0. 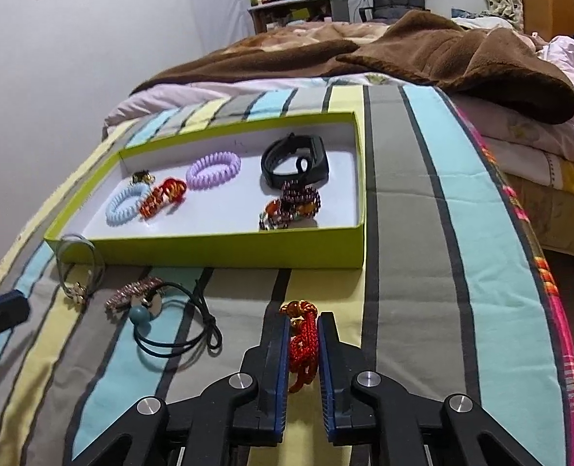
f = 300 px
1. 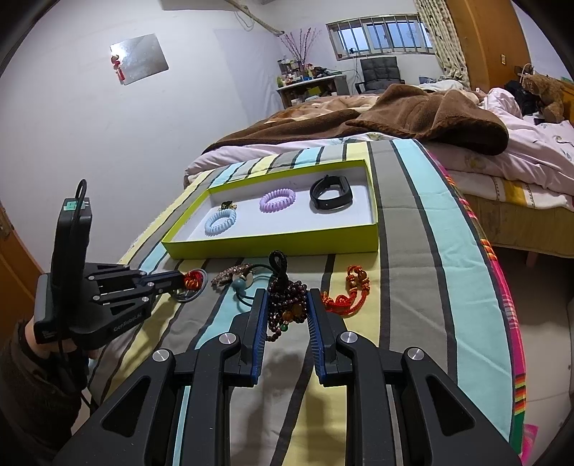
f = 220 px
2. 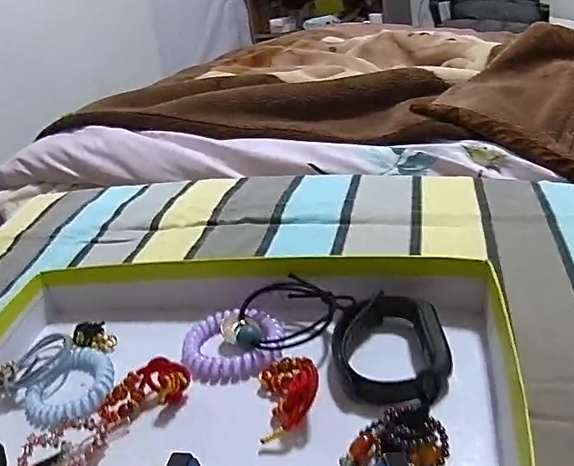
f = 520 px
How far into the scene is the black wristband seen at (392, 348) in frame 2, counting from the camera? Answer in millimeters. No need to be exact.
251 millimetres.

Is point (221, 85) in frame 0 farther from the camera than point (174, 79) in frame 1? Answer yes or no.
No.

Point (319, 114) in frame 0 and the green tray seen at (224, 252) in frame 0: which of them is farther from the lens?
Point (319, 114) in frame 0.

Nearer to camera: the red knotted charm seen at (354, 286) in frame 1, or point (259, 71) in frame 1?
The red knotted charm seen at (354, 286) in frame 1.

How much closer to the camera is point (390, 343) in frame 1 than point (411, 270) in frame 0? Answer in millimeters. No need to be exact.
28 millimetres.

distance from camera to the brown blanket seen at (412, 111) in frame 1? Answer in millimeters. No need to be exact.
509 millimetres.

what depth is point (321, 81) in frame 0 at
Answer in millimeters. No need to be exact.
539 millimetres.

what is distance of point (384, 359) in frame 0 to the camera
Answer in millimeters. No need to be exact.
126 millimetres.

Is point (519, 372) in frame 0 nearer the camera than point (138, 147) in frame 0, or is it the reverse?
Point (519, 372) in frame 0.

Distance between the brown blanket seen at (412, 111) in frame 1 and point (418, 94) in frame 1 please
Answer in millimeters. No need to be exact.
173 millimetres.

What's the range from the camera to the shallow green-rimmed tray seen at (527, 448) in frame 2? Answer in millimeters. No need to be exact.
153 millimetres.

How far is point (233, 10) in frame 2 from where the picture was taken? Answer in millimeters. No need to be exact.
2379 millimetres.

